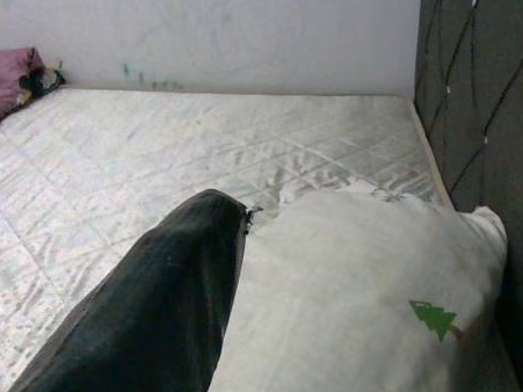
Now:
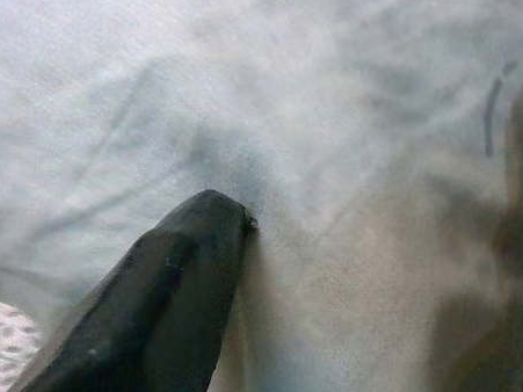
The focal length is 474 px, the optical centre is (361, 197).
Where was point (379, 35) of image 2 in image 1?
out of view
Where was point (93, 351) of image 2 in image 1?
on the gripper
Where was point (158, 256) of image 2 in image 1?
on the gripper
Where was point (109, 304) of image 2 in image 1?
on the gripper
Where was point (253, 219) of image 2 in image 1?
out of view
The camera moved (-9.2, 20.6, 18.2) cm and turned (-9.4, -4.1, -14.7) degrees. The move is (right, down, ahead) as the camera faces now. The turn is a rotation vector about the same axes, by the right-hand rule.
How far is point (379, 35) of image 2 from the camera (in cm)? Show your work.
Same point in image 1: out of view, so can't triangulate
Depth: about 11.6 cm
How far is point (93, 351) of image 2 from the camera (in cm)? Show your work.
Same point in image 1: it moves with the camera, so can't triangulate
Depth: about 5.6 cm
